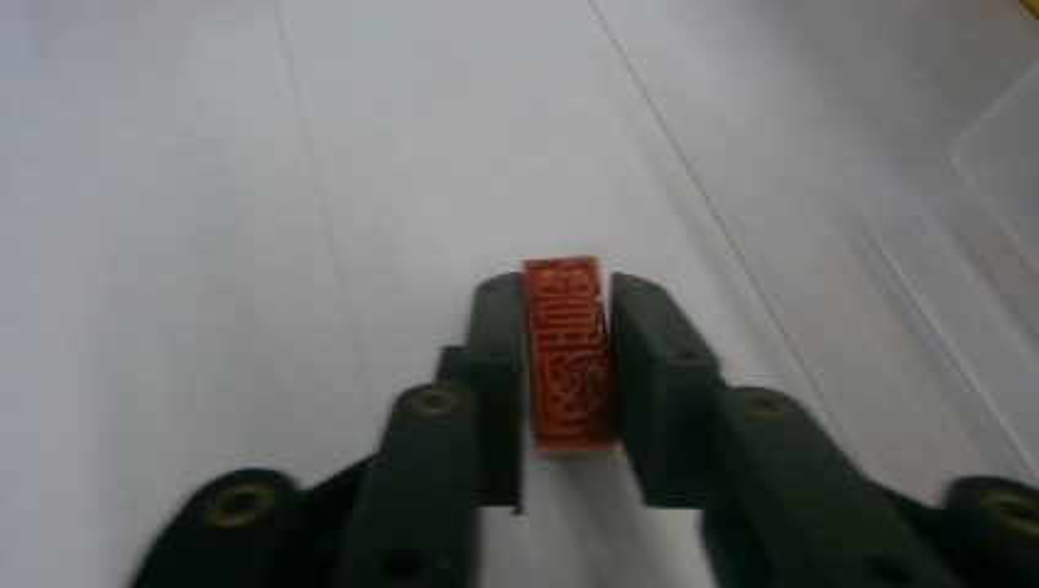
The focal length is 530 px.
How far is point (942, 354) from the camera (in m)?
0.119
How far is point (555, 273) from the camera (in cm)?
9.8
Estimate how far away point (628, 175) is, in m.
0.139
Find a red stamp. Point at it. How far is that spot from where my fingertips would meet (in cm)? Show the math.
Where the fingertips would meet: at (560, 324), depth: about 11.2 cm
Red stamp: at (564, 354), depth: about 9.2 cm
Forward = object depth - fingertip depth = 9.2 - 11.2 = -2.0 cm
Right of the fingertips: about -0.1 cm
Down from the fingertips: about 0.4 cm
Straight-line distance = sqrt(forward^2 + right^2 + down^2) = sqrt((-2.0)^2 + (-0.1)^2 + 0.4^2) = 2.0 cm
